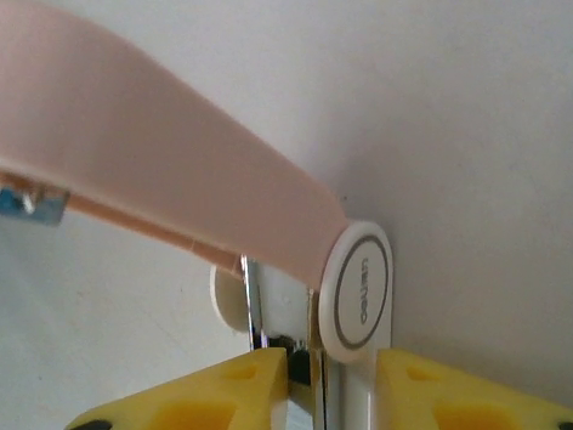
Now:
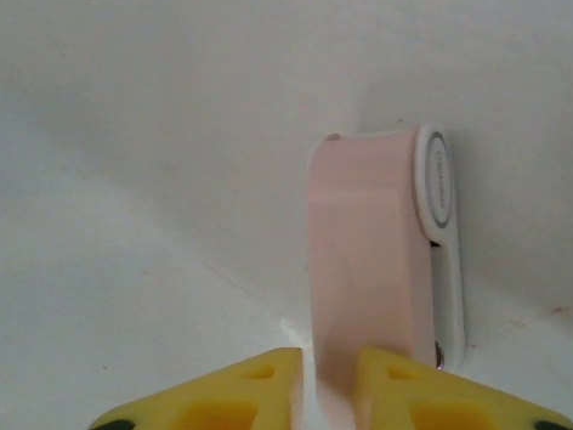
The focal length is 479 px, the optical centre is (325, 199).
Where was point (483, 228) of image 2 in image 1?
[422, 343]
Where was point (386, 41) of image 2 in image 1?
[339, 102]
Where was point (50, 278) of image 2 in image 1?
out of view
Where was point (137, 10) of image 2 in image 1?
[83, 6]
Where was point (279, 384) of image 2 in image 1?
on the gripper
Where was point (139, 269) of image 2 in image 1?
[75, 289]
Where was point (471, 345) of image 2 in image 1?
out of view
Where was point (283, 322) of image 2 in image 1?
hidden
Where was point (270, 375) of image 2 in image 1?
on the gripper
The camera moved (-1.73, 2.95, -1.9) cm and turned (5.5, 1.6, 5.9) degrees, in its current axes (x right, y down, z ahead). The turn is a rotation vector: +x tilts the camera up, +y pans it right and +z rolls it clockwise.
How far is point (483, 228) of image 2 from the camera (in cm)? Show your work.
Match in image 1: (422, 343)
Lens distortion: small
Without the rotation = (422, 343) rotated by (-5.5, -1.6, -5.9) degrees = (428, 383)
Disparity in y = 383 − 228 = 155 px
Pixels from centre = 383 − 199 = 184 px
Depth = (focal length × move down − pixels from centre × move ahead) ÷ disparity = (479 × 2.95 − 184 × (-1.9)) ÷ 155 = (1413.05 − (-349.6)) ÷ 155 = 1762.65 ÷ 155 = 11.4 cm
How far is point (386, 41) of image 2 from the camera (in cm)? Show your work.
Match in image 1: (339, 102)
Lens distortion: small
Without the rotation = (339, 102) rotated by (-5.5, -1.6, -5.9) degrees = (318, 149)
Disparity in y = 149 − 41 = 108 px
Pixels from centre = 149 − 199 = -50 px
Depth = (focal length × move down − pixels from centre × move ahead) ÷ disparity = (479 × 2.95 − (-50) × (-1.9)) ÷ 108 = (1413.05 − 95) ÷ 108 = 1318.05 ÷ 108 = 12.2 cm
